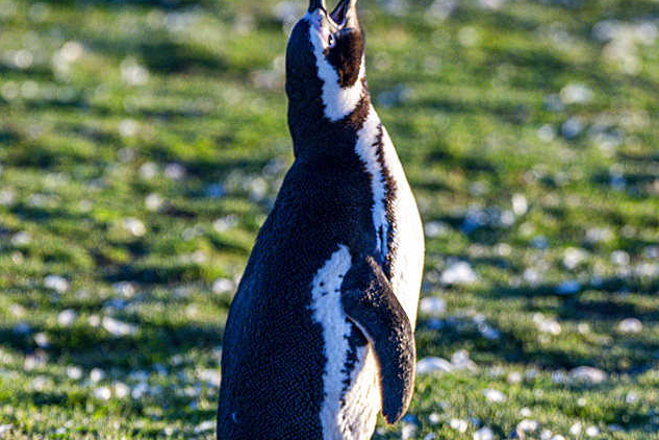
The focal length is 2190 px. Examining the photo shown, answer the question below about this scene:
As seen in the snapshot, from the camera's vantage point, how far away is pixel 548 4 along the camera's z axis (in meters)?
45.0

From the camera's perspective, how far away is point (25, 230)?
80.5 feet

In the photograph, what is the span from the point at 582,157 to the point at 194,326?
1171cm

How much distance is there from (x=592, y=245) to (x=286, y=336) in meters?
14.5

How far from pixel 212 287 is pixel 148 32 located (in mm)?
18189

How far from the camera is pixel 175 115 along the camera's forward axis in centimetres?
3312

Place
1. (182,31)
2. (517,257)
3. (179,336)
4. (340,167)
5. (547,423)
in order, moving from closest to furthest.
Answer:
(340,167) → (547,423) → (179,336) → (517,257) → (182,31)

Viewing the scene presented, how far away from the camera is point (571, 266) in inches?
941

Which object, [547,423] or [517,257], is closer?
[547,423]

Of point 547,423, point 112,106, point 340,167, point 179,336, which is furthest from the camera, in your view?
point 112,106

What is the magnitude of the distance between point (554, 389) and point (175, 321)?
4283 millimetres

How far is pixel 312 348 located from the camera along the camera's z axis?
11436mm

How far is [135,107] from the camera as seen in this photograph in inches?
1305

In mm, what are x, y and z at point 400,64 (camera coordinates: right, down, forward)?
(1227, -2697, 38026)

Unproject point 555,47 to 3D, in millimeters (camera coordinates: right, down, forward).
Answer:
(4109, -3134, 39867)

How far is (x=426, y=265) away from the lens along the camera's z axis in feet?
78.7

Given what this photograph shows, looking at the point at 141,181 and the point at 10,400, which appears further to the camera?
the point at 141,181

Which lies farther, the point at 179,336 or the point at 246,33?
the point at 246,33

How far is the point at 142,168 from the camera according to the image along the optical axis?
1153 inches

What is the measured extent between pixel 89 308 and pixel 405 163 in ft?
31.6

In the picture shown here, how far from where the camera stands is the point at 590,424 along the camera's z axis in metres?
16.0

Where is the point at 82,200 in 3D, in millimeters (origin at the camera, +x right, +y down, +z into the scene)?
(-2974, -232, 26467)

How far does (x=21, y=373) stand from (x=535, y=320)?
5.10 meters
